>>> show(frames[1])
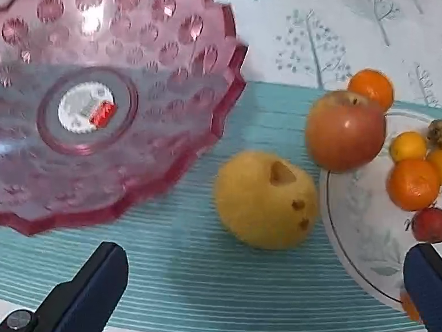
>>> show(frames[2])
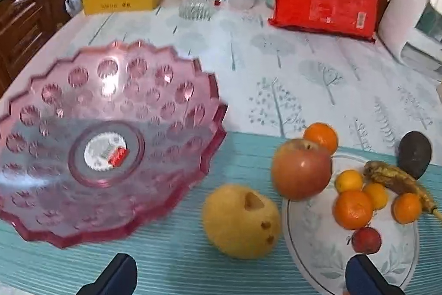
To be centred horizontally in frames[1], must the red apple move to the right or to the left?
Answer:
left
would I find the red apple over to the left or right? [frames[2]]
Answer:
right
